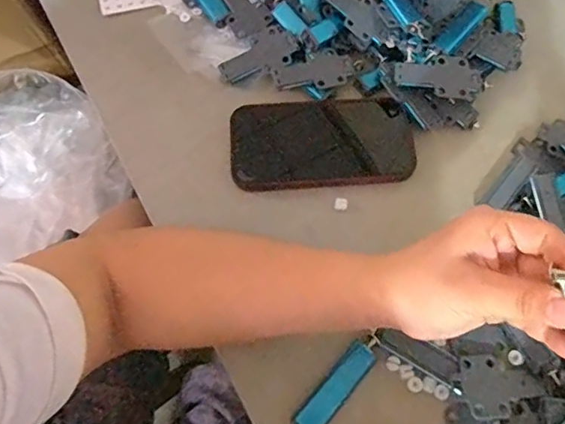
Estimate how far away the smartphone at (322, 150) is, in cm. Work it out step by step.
Edges: (229, 149), (414, 138)
Physical span across the view: about 16.9 cm
Span in pixels = sqrt((414 - 229)^2 + (149 - 138)^2) = 185 px
Focal length: about 510 px
Depth = focal length * physical span / span in pixels = 510 * 16.9 / 185 = 46.6 cm
